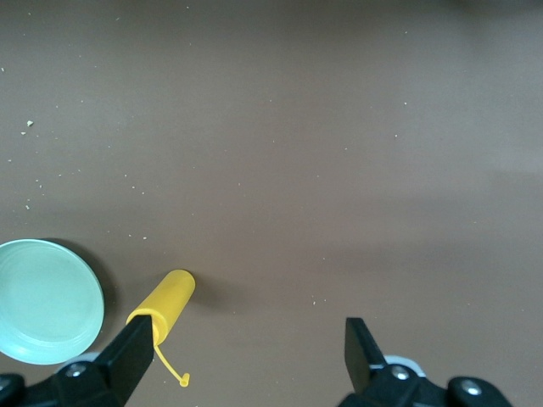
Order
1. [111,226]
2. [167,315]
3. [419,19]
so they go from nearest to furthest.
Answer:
[167,315], [419,19], [111,226]

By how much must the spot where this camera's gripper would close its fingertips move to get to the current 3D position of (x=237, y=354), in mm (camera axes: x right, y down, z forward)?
(-46, 177, 355)

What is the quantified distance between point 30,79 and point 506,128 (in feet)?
2.20

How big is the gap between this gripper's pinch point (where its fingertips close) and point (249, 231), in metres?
0.32

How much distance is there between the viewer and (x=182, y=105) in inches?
18.05

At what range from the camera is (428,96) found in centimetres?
45.3

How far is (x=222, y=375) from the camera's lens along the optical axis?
1.723 feet

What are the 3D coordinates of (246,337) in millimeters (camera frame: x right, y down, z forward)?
(-43, 209, 513)

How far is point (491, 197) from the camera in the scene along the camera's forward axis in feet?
1.56

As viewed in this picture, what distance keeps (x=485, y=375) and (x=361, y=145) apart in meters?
0.42

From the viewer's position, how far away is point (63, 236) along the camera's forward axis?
491mm

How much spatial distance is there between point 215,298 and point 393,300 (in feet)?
0.89

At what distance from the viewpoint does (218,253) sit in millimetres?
492

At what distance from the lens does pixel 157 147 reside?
468 millimetres

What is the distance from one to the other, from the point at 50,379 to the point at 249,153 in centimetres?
38.9

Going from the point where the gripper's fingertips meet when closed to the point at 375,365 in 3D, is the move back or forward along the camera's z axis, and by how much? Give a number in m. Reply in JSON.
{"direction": "back", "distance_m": 0.051}

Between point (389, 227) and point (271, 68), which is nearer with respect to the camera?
point (271, 68)

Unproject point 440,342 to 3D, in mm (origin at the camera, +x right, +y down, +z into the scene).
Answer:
(263, 216, 512)

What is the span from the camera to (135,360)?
131 millimetres

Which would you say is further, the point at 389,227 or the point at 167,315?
the point at 389,227

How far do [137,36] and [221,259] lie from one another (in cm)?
33.4

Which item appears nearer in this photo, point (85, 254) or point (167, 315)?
point (167, 315)

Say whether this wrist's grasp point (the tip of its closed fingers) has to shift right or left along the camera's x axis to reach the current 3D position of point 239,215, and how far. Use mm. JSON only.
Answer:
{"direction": "left", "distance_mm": 39}

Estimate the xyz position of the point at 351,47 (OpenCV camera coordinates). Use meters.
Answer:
(0.106, -0.214, 0.444)

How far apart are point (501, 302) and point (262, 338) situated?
1.222ft

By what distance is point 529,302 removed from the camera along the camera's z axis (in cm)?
50.0

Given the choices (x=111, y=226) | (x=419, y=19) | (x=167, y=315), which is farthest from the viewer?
(x=111, y=226)
